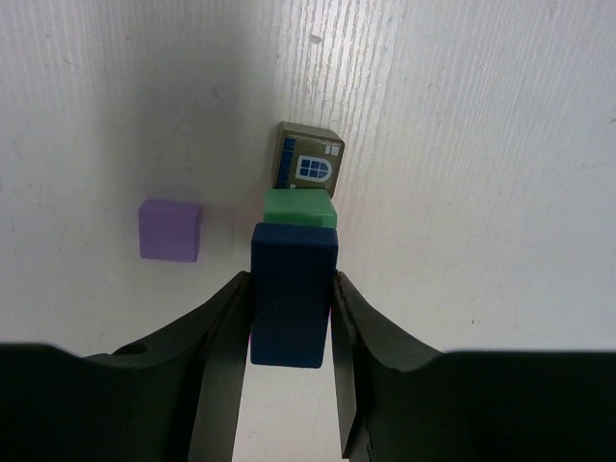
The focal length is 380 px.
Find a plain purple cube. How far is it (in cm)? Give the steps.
Position in the image: (169, 225)
Opposite edges: (138, 229), (199, 232)
Size in the image = √((199 − 138)² + (232 − 229)²) = 61 px
True size ≈ 3.1 cm
Distance = focal length × true size ÷ size in the image = 380 × 3.1 ÷ 61 = 19.3 cm
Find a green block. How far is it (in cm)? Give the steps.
Position in the image: (309, 207)
Opposite edges: (265, 203), (334, 209)
Size in the image = √((334 − 265)² + (209 − 203)²) = 69 px
True size ≈ 2.9 cm
Distance = focal length × true size ÷ size in the image = 380 × 2.9 ÷ 69 = 16.0 cm
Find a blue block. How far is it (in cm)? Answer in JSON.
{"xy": [294, 257], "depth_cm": 13.3}
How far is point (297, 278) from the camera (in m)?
0.137
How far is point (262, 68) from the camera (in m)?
0.181
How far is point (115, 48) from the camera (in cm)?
17.1
